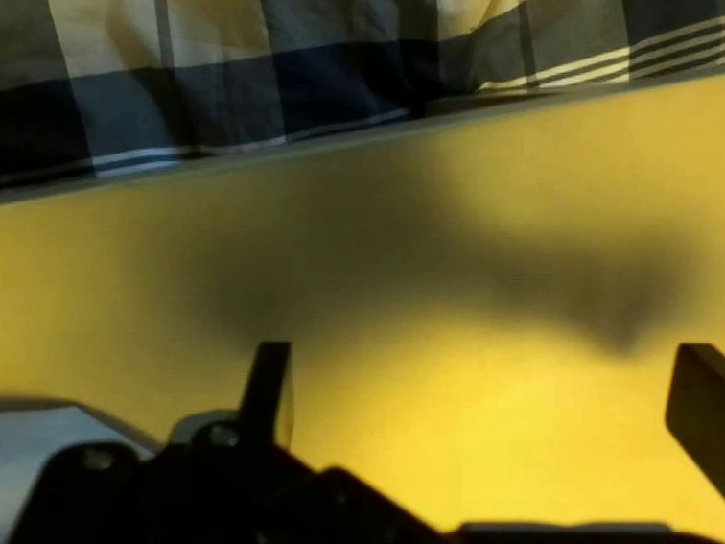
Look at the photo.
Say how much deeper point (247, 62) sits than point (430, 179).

Around 13.9 in.

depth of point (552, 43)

Around 22.4 in.

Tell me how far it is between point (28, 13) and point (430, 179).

Around 18.1 in.

